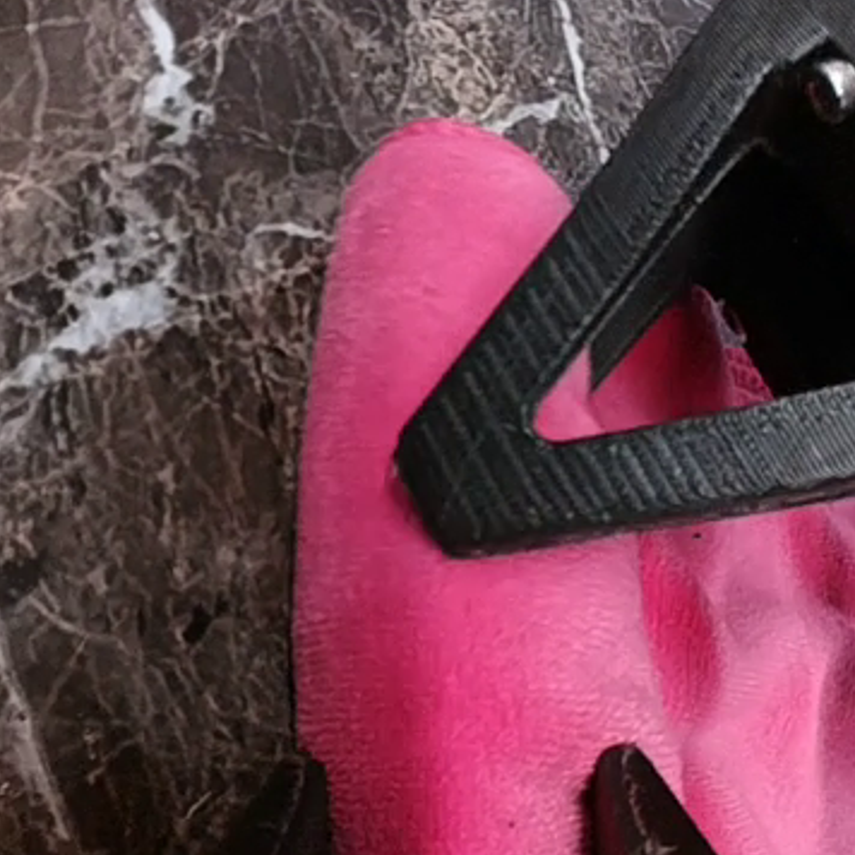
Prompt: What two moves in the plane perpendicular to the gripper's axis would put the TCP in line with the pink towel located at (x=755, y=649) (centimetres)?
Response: Move the gripper 5.7cm to the right and 2.4cm down.

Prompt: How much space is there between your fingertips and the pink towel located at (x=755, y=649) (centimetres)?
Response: Looks like 7.7cm.

